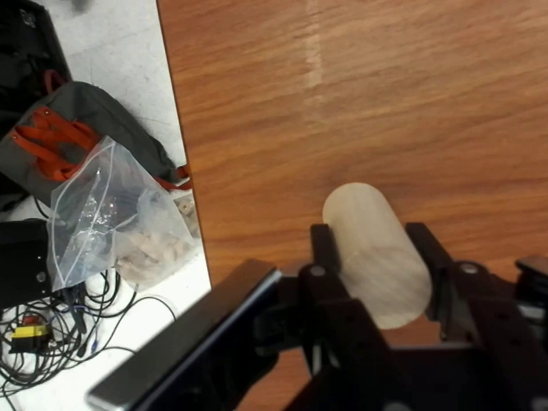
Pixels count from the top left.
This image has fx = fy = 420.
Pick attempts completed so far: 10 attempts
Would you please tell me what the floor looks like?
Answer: The floor is a pale, whitish surface with some faint marks on it.
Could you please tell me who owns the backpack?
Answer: Sorry, the photo can't show that.
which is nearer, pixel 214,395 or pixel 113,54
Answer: pixel 214,395
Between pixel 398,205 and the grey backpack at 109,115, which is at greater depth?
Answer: grey backpack at 109,115
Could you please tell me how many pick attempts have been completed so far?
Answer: So far, 10 attempts have been completed.
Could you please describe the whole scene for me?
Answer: A black gripper is at a pale wooden cylinder above a brown wood-grain surface. To the left, on the light floor, there is a dark grey bag with orange-red straps, a clear plastic bag with pale items inside, and a tangle of black cables. Some black objects are also visible along the left edge.
